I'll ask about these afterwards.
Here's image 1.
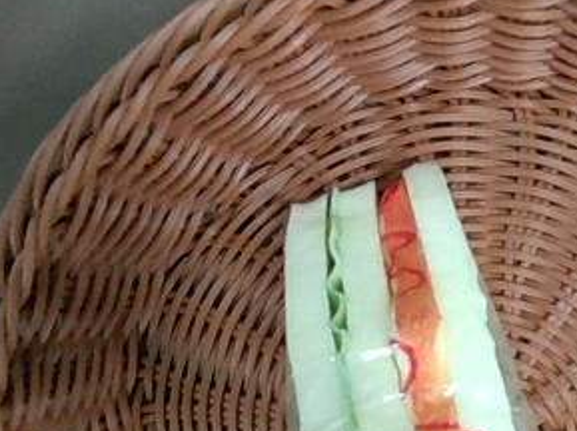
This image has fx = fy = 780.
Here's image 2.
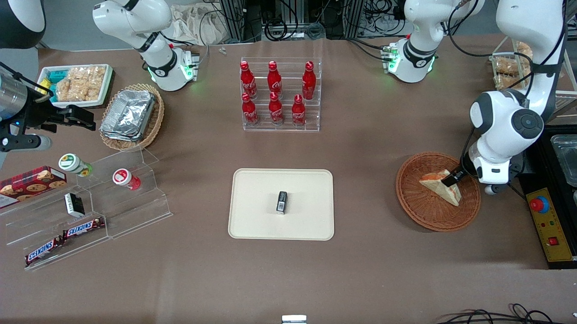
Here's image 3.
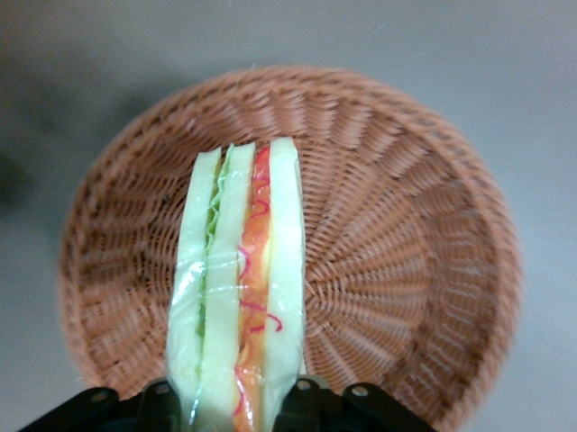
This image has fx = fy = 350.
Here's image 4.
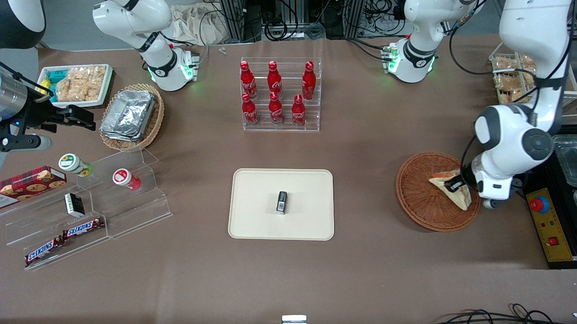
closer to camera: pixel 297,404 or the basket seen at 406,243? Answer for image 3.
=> pixel 297,404
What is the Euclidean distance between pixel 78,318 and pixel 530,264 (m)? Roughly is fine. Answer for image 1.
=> 0.14
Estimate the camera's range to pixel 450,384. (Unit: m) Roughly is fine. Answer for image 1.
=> 0.17
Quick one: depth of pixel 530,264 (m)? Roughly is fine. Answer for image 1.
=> 0.24
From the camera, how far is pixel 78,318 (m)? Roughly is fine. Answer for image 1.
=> 0.23
